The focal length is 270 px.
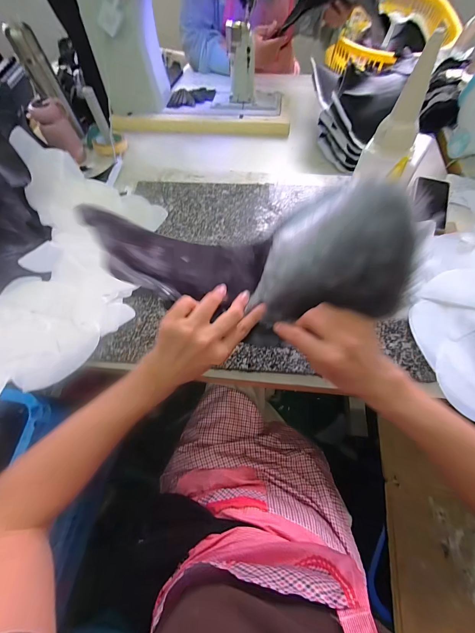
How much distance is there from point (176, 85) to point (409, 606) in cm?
153.8

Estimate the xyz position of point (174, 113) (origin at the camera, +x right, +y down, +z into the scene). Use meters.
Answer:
(-0.192, -0.615, 0.826)

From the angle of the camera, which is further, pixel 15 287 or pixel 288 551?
pixel 15 287

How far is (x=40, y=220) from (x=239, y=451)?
62.4 cm

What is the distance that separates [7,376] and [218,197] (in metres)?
0.531

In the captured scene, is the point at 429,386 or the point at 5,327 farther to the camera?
the point at 5,327

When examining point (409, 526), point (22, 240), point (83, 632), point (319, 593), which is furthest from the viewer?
point (83, 632)

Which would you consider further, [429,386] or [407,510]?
[407,510]

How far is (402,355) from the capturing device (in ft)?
1.498

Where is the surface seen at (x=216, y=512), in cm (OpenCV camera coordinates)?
(-3.4, 31.9, 44.4)

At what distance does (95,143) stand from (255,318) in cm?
77.6

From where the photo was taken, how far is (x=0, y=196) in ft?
1.775

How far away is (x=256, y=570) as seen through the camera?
26.1cm

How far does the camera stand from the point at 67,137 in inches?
28.30

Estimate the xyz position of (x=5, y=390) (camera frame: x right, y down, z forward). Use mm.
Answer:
(-363, 116, 428)

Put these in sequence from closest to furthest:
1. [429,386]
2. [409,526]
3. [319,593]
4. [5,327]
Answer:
[319,593] < [429,386] < [5,327] < [409,526]

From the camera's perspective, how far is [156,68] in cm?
77.8

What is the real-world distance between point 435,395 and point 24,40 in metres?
1.133

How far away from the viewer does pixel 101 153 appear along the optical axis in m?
0.771

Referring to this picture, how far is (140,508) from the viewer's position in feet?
3.151

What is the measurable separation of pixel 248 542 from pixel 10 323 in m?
0.532

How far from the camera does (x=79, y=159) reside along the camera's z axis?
0.759 m

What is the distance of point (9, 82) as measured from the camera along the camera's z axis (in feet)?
2.522
